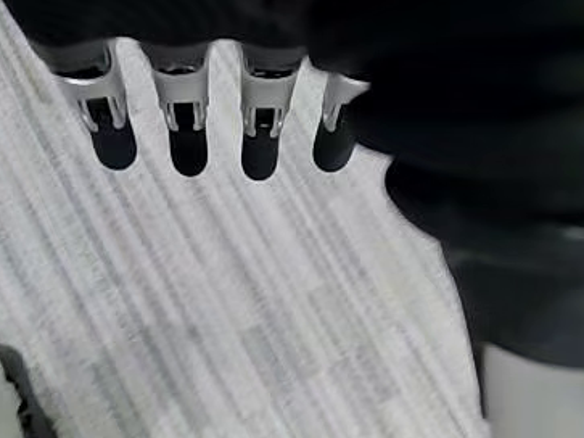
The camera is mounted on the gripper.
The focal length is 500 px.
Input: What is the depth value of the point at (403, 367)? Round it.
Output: 64 cm
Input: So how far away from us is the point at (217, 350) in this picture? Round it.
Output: 57 cm
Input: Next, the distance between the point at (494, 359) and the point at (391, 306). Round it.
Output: 60 cm
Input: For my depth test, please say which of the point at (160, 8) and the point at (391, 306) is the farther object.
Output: The point at (391, 306)
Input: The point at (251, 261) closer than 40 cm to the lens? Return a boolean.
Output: False
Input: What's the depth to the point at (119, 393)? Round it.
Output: 53 cm
